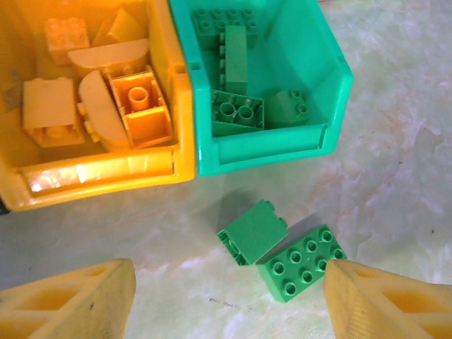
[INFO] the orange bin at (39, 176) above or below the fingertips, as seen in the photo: above
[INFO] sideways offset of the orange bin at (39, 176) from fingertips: left: 11.7 cm
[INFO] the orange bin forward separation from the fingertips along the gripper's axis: 7.5 cm
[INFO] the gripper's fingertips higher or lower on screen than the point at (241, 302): higher
